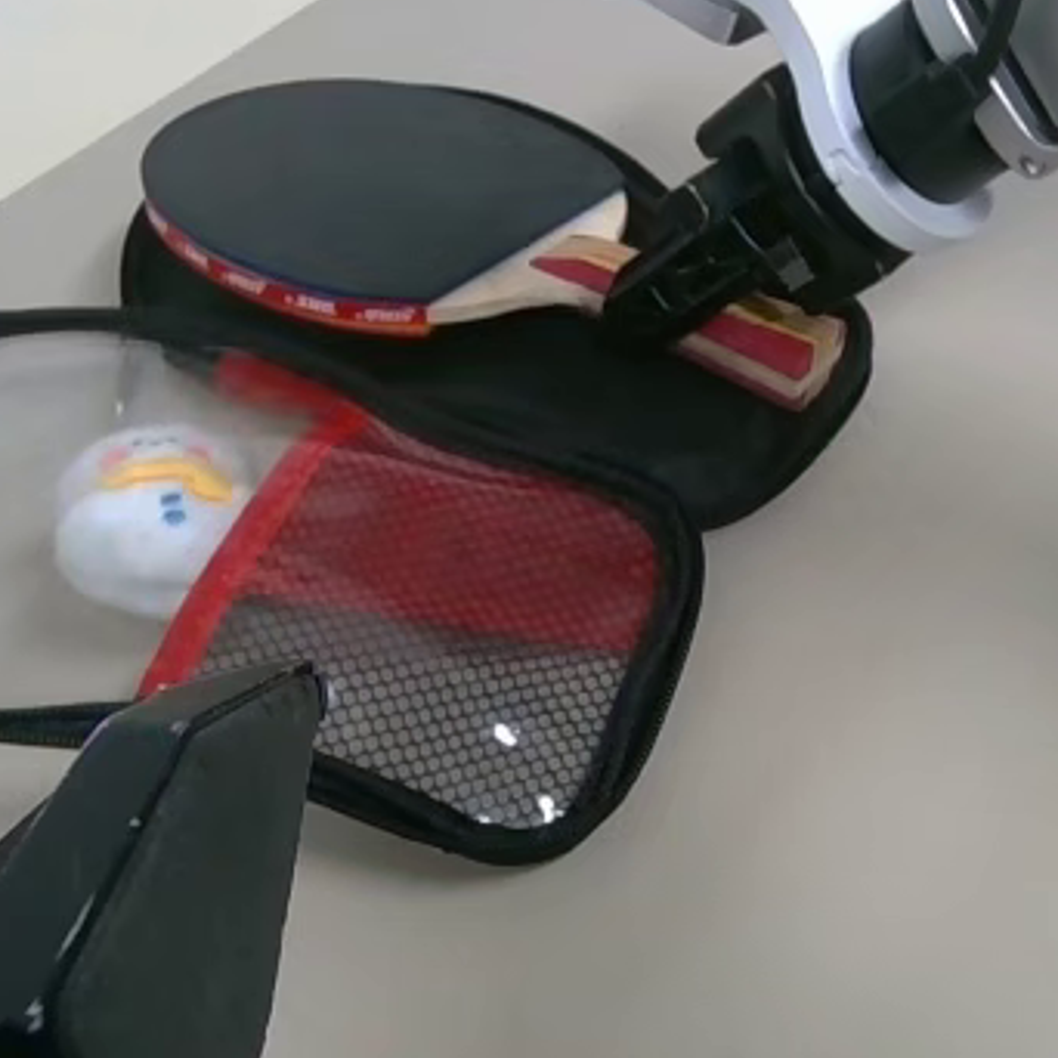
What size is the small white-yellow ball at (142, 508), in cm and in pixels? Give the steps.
Actual size ≈ 5.7 cm
Opposite edges: (86, 596), (196, 424)
Apparent size = √((196 − 86)² + (596 − 424)²) = 204 px
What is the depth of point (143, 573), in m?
0.311
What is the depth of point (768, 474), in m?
0.328
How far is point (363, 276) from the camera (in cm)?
36.9
